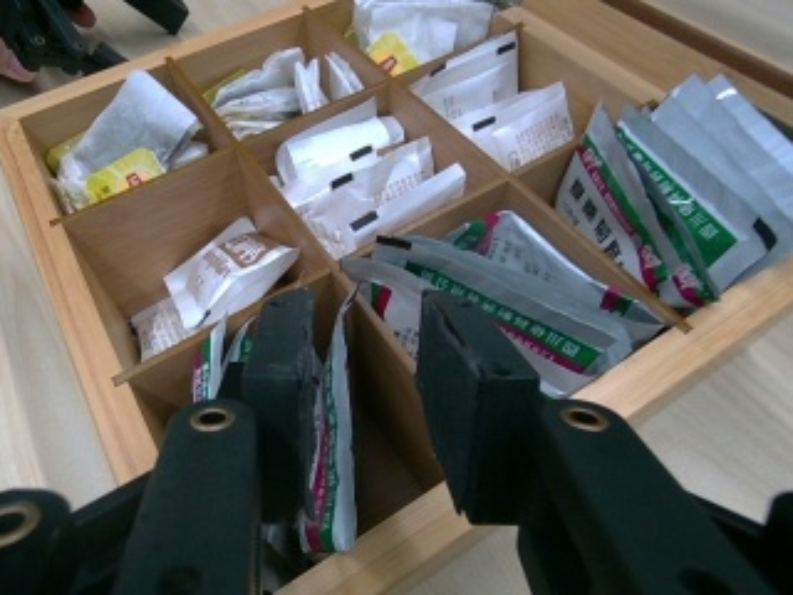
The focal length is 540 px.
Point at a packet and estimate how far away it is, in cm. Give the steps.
Position in the image: (221, 278)
Edges: (180, 313), (271, 240)
Apparent span = sqrt((271 - 180)**2 + (313 - 240)**2) = 117 px
True span ~ 4.2 cm
Depth = focal length * true span / apparent span = 540 * 4.2 / 117 = 19.4 cm
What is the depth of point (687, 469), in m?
0.196
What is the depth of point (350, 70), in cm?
23.4
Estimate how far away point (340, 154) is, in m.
0.213
